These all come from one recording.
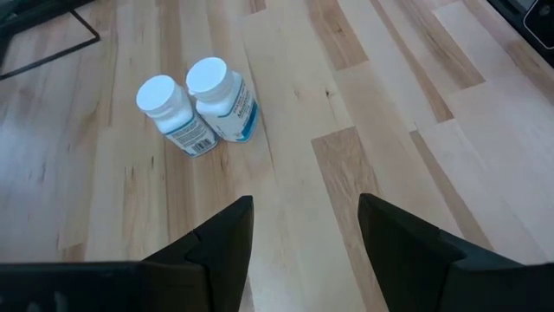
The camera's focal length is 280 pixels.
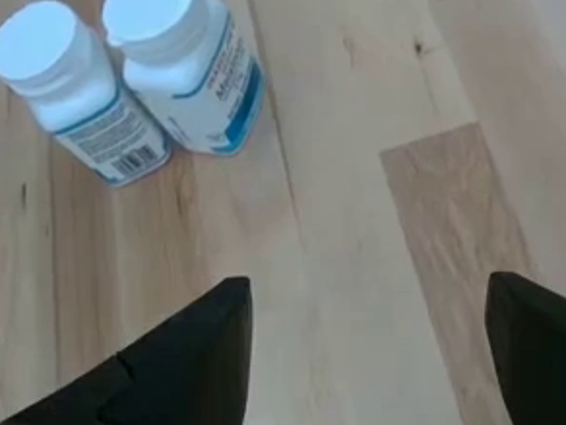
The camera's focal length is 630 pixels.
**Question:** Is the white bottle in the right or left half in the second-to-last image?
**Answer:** left

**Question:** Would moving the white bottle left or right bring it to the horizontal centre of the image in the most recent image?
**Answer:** right

